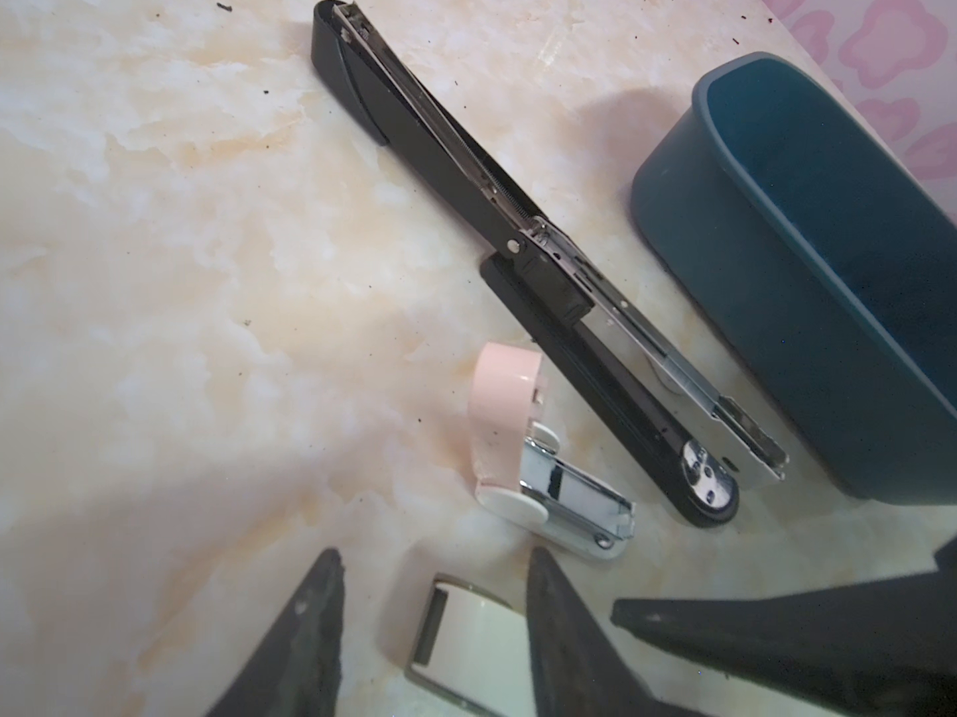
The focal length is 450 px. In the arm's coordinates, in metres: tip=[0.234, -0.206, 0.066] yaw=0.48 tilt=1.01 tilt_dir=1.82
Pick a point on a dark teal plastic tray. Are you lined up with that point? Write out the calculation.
Dark teal plastic tray: pixel (707, 232)
Where the gripper would land if lowered vertically: (363, 577)
Error right in the image ≈ 0.160 m
Error up in the image ≈ 0.145 m
Image right, in the arm's axes = (cos(yaw), sin(yaw)) = (cos(0.48), sin(0.48)) = (0.887, 0.462)
Image up, in the arm's axes = (-sin(yaw), cos(yaw)) = (-0.462, 0.887)
Move = error right × image right + error up × image up = 0.160 × (0.887, 0.462) + 0.145 × (-0.462, 0.887) = (0.075, 0.203) m
Target = tip + move = (0.234, -0.206) + (0.075, 0.203) = (0.309, -0.003) m
Length of the move = √(0.075² + 0.203²) = 0.216 m
Lined up (within 0.02 m)? 0.216 ≥ 0.02, so no
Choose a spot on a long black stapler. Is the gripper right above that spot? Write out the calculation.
Long black stapler: pixel (418, 122)
Where the gripper would land if lowered vertically: (363, 577)
Error right in the image ≈ 0.006 m
Error up in the image ≈ 0.168 m
Image right, in the arm's axes = (cos(yaw), sin(yaw)) = (cos(0.48), sin(0.48)) = (0.887, 0.462)
Image up, in the arm's axes = (-sin(yaw), cos(yaw)) = (-0.462, 0.887)
Move = error right × image right + error up × image up = 0.006 × (0.887, 0.462) + 0.168 × (-0.462, 0.887) = (-0.072, 0.152) m
Target = tip + move = (0.234, -0.206) + (-0.072, 0.152) = (0.162, -0.054) m
Length of the move = √((-0.072)² + 0.152²) = 0.168 m
Lined up (within 0.02 m)? 0.168 ≥ 0.02, so no
